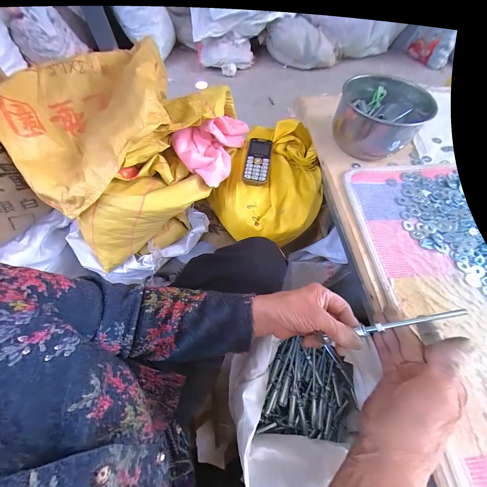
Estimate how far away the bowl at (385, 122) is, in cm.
44.1
